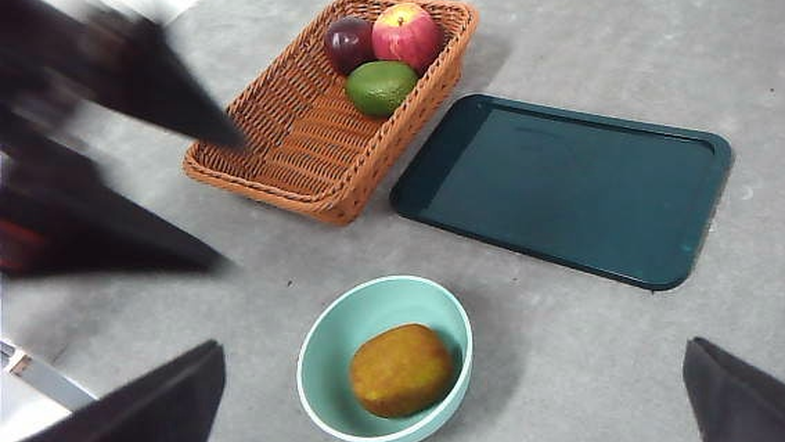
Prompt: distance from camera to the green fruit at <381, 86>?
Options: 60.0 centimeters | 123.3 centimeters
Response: 60.0 centimeters

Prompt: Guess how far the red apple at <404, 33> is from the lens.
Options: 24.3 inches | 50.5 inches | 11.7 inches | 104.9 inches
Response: 24.3 inches

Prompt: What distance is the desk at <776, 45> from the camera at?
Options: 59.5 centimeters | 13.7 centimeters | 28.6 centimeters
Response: 59.5 centimeters

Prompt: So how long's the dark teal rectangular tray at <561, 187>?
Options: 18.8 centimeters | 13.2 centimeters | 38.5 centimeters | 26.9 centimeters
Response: 26.9 centimeters

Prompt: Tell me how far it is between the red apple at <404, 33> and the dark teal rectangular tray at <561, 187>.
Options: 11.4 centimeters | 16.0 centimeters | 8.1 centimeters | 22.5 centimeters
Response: 22.5 centimeters

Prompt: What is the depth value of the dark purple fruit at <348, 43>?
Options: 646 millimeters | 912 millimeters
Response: 646 millimeters

